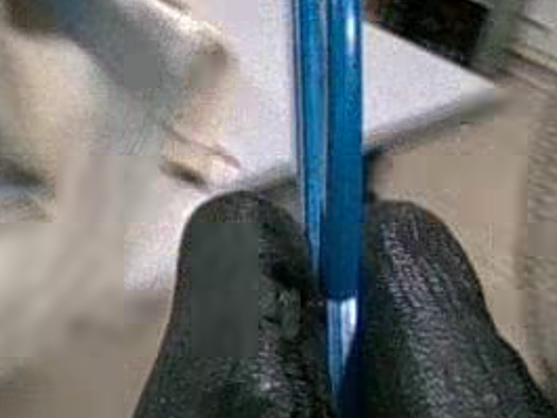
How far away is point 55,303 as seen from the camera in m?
0.288

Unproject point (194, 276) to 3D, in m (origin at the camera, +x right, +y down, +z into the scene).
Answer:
(-0.007, 0.006, 0.075)

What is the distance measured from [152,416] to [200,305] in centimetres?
1.1

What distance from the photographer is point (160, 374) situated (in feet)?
0.223

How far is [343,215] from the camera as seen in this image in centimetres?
7.8

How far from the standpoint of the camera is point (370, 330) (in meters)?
0.072

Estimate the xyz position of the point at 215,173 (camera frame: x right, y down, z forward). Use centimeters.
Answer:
(-2.8, -1.6, 37.8)

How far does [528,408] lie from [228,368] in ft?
0.074

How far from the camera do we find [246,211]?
0.266 ft

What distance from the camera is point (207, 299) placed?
72 mm

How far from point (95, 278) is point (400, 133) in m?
0.215

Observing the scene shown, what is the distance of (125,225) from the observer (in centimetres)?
31.3

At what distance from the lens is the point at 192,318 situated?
7.1 centimetres

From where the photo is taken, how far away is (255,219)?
0.263 feet

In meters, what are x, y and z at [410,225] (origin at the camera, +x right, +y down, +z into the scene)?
(0.013, 0.002, 0.082)
